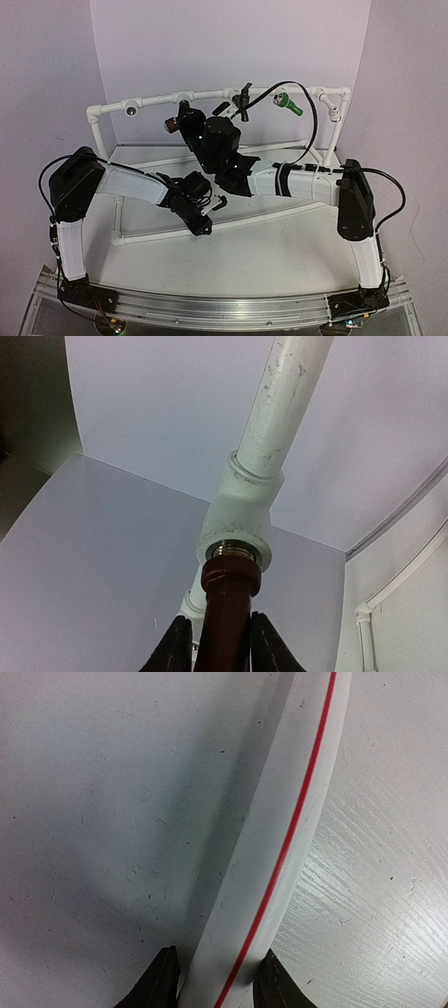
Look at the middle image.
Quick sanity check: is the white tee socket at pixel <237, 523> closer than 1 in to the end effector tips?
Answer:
No
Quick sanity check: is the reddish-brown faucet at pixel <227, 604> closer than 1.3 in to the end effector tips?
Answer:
Yes
